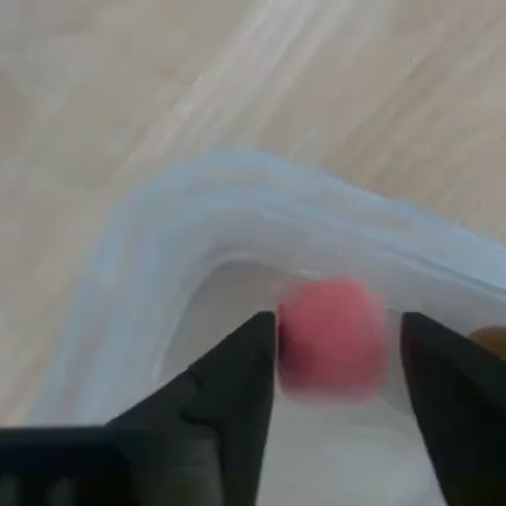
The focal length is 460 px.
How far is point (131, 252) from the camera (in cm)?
12.6
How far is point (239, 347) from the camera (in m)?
0.085
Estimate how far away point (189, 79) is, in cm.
12.5
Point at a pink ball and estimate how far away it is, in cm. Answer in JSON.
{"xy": [331, 314], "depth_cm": 10.6}
